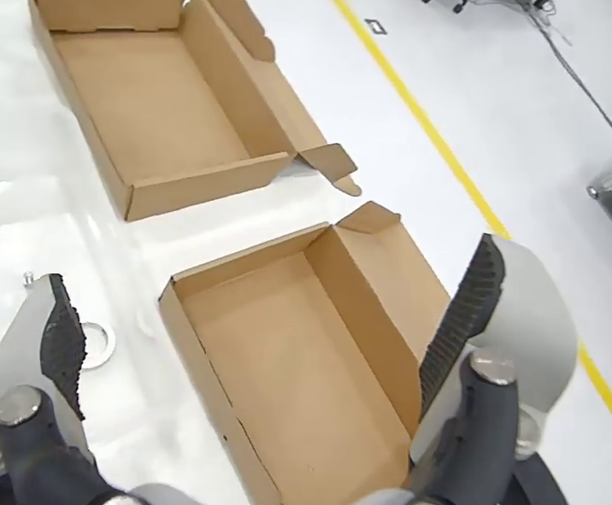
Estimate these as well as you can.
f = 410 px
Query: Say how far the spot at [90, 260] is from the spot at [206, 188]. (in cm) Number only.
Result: 15.0
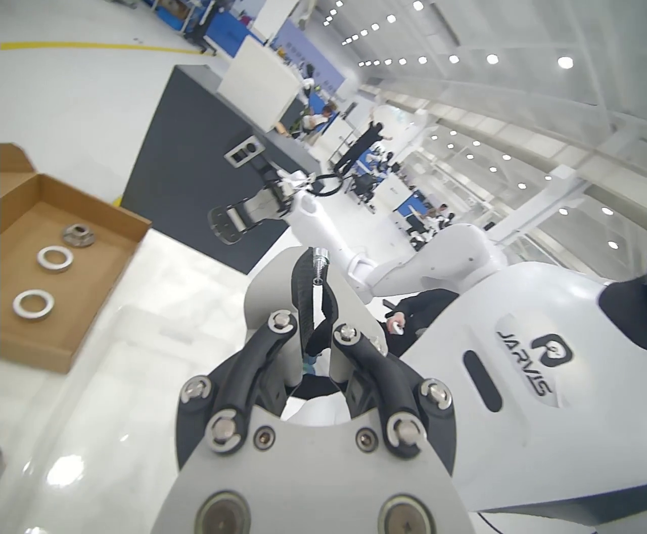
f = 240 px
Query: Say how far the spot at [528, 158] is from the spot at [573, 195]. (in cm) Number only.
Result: 134.0
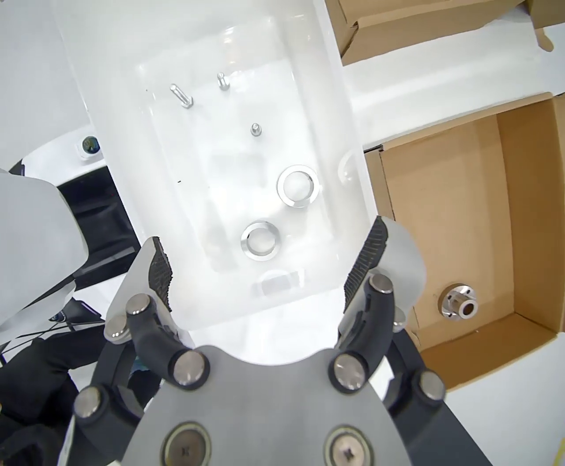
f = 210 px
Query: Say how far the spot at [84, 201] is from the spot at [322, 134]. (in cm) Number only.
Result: 71.7
